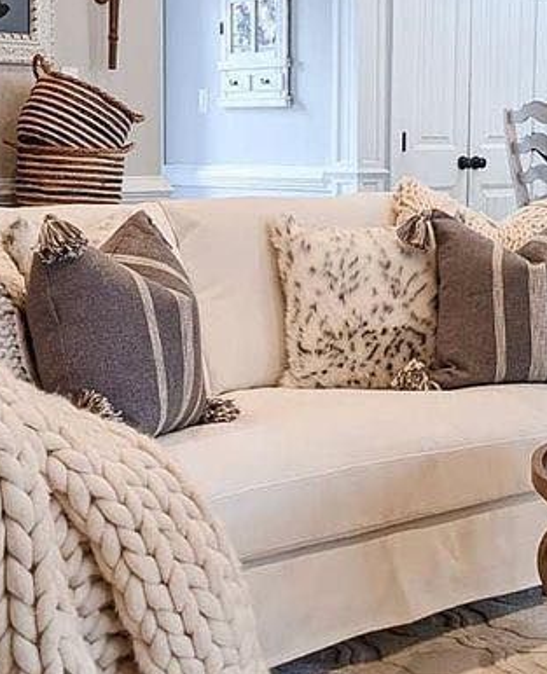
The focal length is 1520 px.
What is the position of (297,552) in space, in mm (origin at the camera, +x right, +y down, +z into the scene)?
(47, 410, 2875)

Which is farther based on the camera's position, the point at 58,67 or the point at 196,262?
the point at 58,67

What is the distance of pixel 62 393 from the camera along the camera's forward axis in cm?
278

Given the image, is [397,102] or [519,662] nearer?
[519,662]

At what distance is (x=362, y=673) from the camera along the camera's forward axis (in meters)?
3.01

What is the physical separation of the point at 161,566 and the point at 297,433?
0.62 m

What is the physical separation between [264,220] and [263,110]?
147 inches

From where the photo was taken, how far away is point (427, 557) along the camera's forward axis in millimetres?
3121

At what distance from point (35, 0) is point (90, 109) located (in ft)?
1.61

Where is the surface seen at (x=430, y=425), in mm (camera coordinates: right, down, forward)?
(324, 182, 3129)

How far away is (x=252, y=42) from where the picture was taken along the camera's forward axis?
7351 millimetres

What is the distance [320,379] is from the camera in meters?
3.55

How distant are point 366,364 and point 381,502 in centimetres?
64

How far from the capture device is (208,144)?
7722 mm

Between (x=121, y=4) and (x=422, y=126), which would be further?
(x=422, y=126)

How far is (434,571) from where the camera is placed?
3138 millimetres

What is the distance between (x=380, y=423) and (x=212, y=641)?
0.78 meters

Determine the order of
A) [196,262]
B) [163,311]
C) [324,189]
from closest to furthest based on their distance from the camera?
[163,311]
[196,262]
[324,189]

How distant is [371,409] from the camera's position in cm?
320

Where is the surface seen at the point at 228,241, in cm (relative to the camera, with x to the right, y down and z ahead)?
(-11, -23, 363)

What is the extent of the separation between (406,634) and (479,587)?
19 centimetres

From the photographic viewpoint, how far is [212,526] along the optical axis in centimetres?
250

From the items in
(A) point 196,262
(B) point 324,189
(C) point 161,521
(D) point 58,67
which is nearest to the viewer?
(C) point 161,521
